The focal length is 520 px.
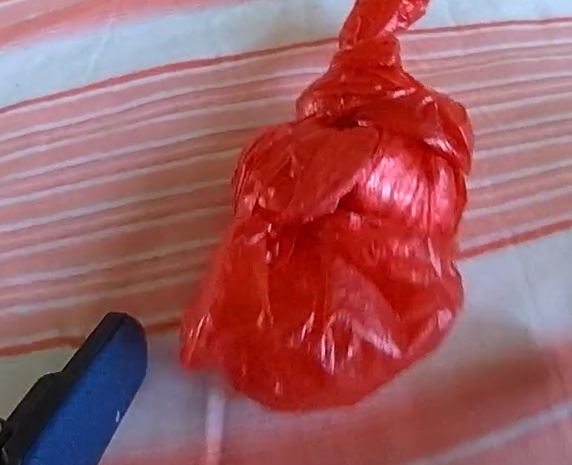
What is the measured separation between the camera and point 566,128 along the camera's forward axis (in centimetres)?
14.2

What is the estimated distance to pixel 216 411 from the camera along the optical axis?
0.364 ft

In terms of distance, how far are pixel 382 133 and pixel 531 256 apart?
0.058 meters

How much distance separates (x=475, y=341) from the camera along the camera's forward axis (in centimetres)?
11.5

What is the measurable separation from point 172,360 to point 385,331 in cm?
5.2

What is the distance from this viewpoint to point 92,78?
0.156 meters

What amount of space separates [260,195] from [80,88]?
93 mm

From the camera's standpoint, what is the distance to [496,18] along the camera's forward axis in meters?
0.164

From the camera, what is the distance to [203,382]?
4.49 inches

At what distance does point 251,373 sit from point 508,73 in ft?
0.405

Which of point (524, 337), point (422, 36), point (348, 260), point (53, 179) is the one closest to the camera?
point (348, 260)

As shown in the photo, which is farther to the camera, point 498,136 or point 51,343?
point 498,136

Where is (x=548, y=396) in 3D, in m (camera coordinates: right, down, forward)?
(0.060, 0.040, 0.107)

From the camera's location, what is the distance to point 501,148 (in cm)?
13.9

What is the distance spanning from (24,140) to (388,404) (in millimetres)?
127

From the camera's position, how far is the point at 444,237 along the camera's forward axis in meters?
0.099

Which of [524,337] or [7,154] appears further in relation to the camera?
[7,154]

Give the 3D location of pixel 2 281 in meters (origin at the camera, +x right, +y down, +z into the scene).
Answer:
(-0.077, 0.015, 0.126)

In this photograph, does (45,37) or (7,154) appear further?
(45,37)

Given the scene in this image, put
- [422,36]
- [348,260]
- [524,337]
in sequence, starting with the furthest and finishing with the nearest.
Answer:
[422,36] → [524,337] → [348,260]

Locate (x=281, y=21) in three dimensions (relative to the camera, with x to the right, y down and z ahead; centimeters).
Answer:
(-0.3, -7.0, 16.5)

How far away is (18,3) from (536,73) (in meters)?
0.200

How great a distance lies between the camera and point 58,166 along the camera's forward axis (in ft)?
0.464
